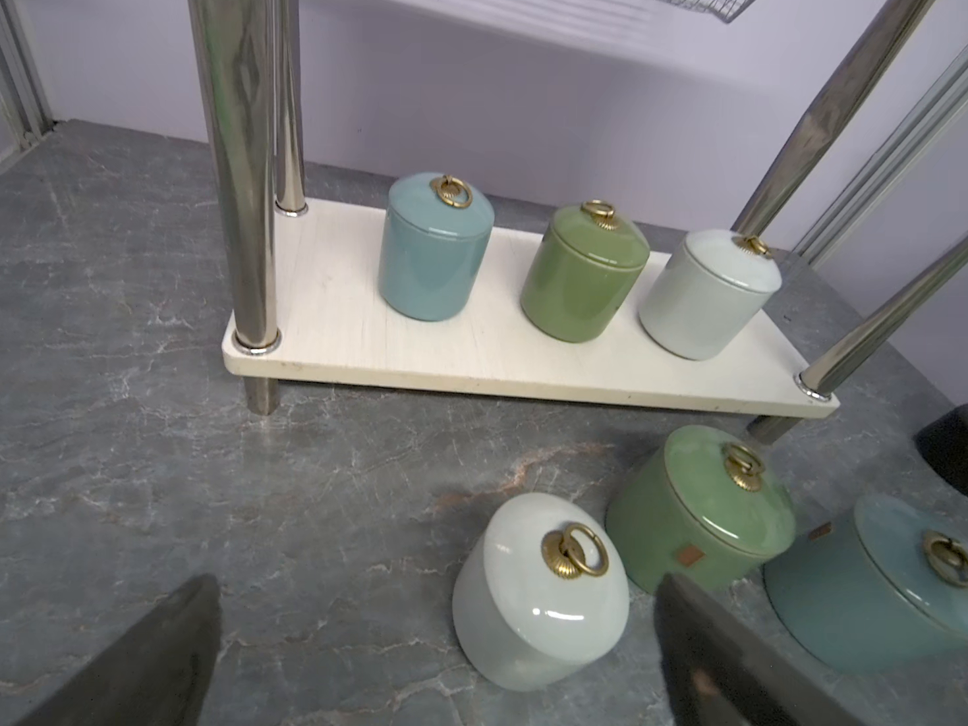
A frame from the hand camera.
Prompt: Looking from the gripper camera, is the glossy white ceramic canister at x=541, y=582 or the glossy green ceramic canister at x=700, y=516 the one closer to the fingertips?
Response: The glossy white ceramic canister

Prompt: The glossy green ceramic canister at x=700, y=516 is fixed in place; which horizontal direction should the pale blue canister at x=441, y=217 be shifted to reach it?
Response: Right

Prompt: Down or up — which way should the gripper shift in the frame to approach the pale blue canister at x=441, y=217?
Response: Up

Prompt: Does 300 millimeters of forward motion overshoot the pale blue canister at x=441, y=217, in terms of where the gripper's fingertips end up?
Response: Yes

